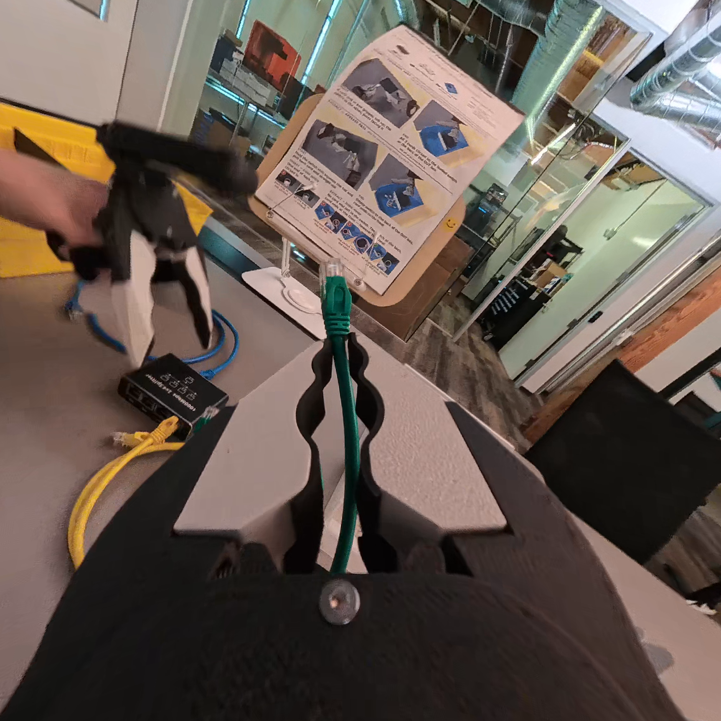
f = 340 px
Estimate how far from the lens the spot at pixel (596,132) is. 3.884 m.
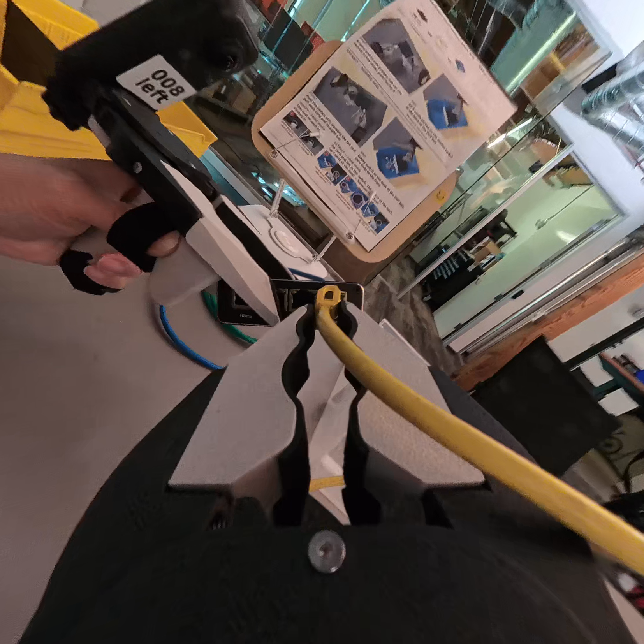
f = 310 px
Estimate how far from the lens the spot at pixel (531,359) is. 0.918 m.
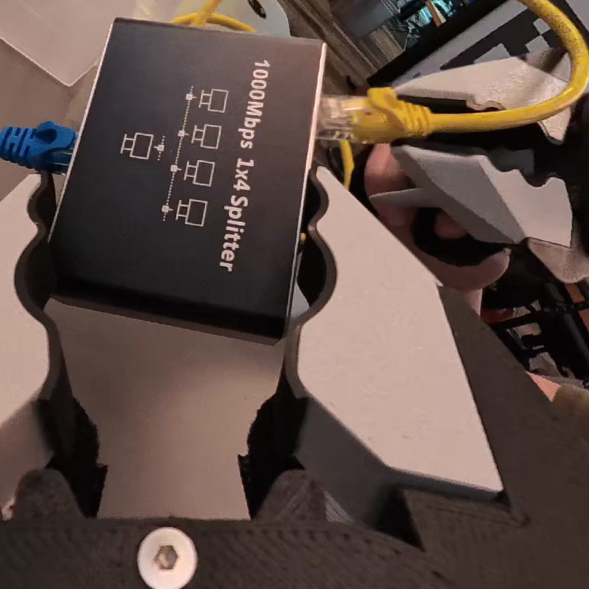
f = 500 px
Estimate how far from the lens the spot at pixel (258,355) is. 0.298 m.
